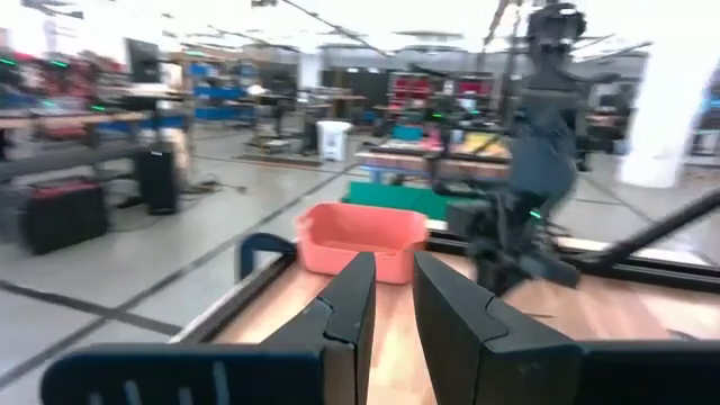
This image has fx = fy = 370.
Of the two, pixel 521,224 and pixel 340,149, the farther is pixel 340,149.
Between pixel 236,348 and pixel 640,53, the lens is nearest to pixel 236,348.
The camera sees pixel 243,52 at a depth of 5.4 m.
